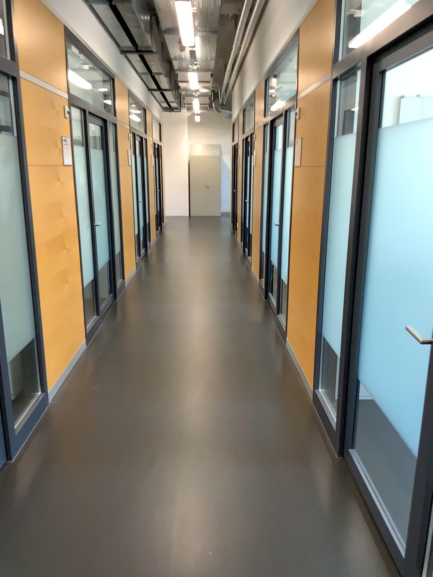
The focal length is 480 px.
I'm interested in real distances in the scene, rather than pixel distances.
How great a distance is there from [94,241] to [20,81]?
6.71 ft

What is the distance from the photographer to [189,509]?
7.32 feet

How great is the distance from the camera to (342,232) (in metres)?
2.70

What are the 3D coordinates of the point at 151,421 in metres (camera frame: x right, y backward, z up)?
(-0.40, -3.00, -0.87)

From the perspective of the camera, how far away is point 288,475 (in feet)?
8.14

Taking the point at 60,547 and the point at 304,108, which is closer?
the point at 60,547

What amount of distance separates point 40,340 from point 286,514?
177 centimetres

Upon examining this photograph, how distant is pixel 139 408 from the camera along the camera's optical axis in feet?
10.4

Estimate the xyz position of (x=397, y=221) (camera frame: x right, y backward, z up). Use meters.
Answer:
(0.75, -1.99, 0.25)

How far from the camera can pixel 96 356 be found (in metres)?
4.02

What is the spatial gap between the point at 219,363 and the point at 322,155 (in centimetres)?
182

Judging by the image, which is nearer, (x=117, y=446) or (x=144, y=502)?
(x=144, y=502)

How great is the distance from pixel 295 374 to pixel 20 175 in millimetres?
2373

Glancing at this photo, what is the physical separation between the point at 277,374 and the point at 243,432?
882mm

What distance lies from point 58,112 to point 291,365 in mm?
2575

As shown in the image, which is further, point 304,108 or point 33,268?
point 304,108

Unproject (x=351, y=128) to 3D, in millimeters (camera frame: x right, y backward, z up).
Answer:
(713, -2508, 805)

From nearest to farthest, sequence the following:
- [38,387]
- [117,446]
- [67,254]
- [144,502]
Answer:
[144,502]
[117,446]
[38,387]
[67,254]

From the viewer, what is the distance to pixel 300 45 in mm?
3529

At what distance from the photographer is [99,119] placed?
4910 millimetres

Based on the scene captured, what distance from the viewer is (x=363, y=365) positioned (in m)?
2.43

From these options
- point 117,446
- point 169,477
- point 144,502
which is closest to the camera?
point 144,502

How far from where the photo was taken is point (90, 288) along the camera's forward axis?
449 cm
